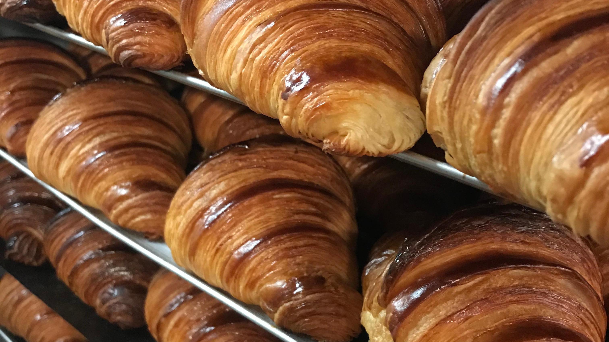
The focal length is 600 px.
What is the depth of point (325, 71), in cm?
19.3
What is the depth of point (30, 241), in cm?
38.9
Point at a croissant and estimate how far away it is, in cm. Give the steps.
Pixel: (114, 150)
Edges: (40, 113), (180, 182)
Size in pixels = sqrt((180 - 40)^2 + (182 - 113)^2) = 156 px
True size: about 8.0 cm
Distance = focal length * true size / size in pixels = 600 * 8.0 / 156 = 30.8 cm
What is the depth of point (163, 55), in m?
0.26
